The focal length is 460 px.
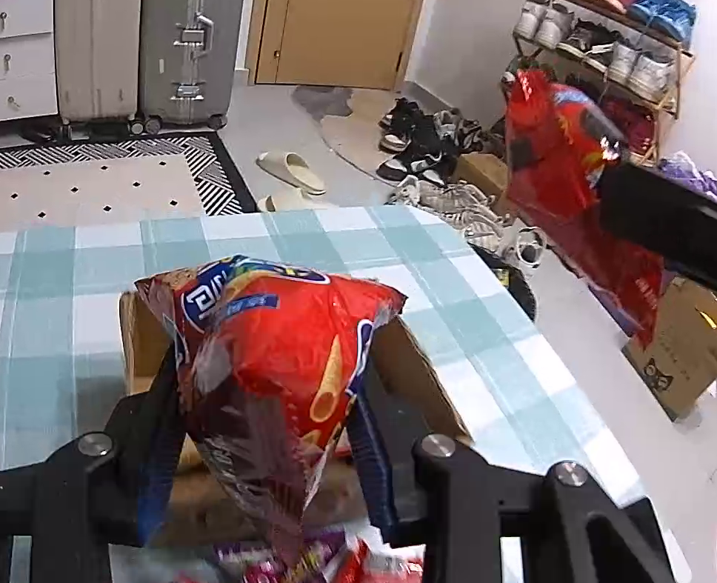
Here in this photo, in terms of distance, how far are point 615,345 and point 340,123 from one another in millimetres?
1446

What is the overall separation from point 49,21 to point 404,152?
4.447 ft

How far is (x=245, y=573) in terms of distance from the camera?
0.253m

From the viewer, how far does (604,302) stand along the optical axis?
4.878ft

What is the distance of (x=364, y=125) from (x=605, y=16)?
1172mm

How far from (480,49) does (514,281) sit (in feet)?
5.488

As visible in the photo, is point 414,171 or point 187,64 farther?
point 414,171

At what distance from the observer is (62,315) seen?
14.91 inches

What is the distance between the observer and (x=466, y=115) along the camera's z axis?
7.296ft

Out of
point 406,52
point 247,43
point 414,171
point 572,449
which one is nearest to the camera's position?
point 572,449

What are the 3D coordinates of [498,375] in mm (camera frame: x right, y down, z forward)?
(159, 95, 490)

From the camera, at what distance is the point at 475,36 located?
2.027 m

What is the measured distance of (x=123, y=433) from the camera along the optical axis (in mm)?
79

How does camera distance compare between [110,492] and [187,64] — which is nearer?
[110,492]

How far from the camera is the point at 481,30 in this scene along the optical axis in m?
1.972

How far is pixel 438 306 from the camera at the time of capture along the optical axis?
54.4cm

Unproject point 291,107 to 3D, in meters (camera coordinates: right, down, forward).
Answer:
(-0.289, -0.840, 1.952)
